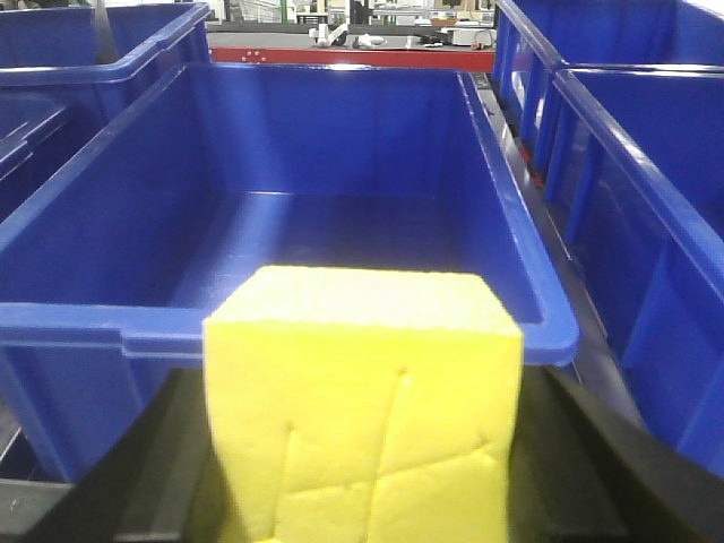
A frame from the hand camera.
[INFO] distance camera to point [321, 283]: 95 mm
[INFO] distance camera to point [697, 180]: 722 mm
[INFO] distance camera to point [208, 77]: 689 mm
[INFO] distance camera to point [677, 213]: 392 mm
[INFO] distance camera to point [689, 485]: 69 mm
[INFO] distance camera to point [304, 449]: 86 mm
